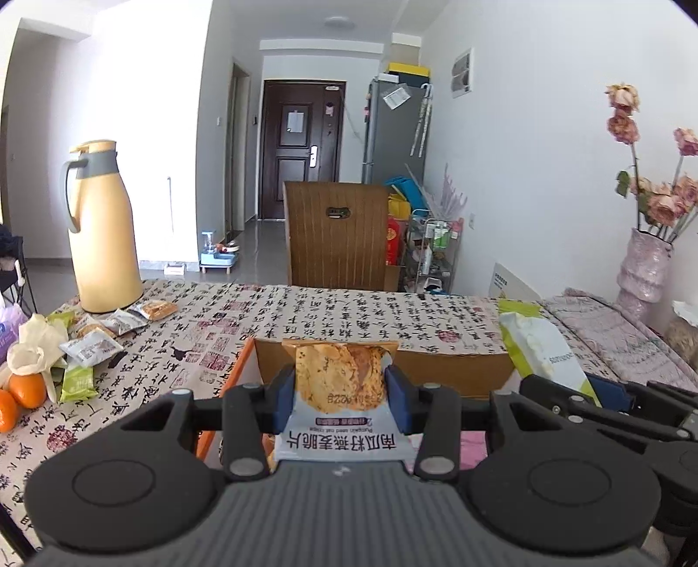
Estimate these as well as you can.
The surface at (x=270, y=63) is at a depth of 369.1 cm.
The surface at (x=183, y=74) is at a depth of 197.1 cm.
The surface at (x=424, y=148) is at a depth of 275.7 cm.
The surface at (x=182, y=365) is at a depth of 38.8 cm.
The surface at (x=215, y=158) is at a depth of 276.8 cm.
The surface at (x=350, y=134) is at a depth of 421.8 cm.
